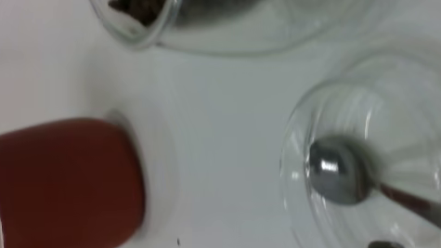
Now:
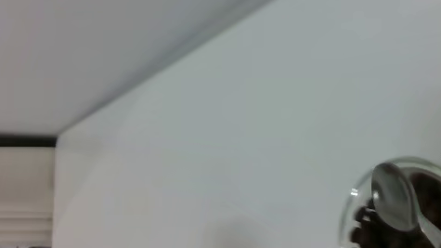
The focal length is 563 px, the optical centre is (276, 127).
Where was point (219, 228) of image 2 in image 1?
[81, 70]
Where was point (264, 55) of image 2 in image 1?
out of view
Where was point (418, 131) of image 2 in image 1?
out of view
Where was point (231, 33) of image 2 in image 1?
out of view
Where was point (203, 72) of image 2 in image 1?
out of view
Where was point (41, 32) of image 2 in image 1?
out of view
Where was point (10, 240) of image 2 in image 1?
out of view
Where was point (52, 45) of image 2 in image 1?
out of view
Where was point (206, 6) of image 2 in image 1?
out of view
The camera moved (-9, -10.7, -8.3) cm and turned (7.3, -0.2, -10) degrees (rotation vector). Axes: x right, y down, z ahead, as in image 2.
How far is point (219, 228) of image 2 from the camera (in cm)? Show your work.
Same point in image 1: (81, 70)
Lens distortion: small
Without the rotation = (81, 70) rotated by (-7.3, 0.2, 10) degrees = (91, 109)
Disparity in x = 91 - 219 = -128 px
Pixels from centre = 91 - 276 = -185 px
Depth = (focal length · move right - pixels from centre · move ahead) / disparity = (563 · (-9) - (-185) · (-8.3)) / (-128) = (-5067 - 1535.5) / (-128) = -6602.5 / (-128) = 51.6 cm
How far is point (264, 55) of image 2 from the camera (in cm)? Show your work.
Same point in image 1: out of view, so can't triangulate
Depth ≈ 48.9 cm
